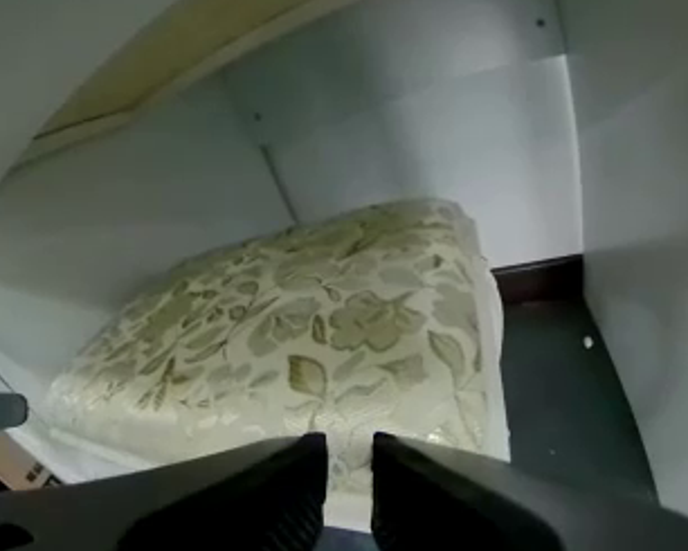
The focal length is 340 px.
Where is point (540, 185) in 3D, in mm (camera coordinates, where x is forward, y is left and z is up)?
(544, -352, 159)

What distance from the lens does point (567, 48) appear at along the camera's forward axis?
1.301 ft

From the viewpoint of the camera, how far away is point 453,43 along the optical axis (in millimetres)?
451

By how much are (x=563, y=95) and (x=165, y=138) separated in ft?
2.05

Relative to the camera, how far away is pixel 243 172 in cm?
59.9

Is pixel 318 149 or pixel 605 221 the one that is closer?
pixel 605 221

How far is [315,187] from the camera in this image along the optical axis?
2.156 feet

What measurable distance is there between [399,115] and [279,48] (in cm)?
23.8

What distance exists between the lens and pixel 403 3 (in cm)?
43.2

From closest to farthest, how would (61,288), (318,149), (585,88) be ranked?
(61,288), (585,88), (318,149)

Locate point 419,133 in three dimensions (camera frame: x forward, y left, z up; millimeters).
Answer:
(548, -129, 243)

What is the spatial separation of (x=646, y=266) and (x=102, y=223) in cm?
68.3

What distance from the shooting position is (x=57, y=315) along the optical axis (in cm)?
30.2

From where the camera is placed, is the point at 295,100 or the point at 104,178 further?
the point at 295,100

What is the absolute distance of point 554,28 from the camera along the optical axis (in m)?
0.40

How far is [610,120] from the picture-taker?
0.35 metres

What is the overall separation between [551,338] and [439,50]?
1.874 feet

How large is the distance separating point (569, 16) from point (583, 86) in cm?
10.4

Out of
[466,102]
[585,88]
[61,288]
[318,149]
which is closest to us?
[61,288]

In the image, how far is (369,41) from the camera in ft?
1.57

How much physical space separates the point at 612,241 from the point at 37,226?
0.76 m

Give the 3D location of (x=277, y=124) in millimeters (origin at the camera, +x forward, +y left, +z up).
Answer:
(597, 125, 282)

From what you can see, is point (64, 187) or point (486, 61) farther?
point (486, 61)
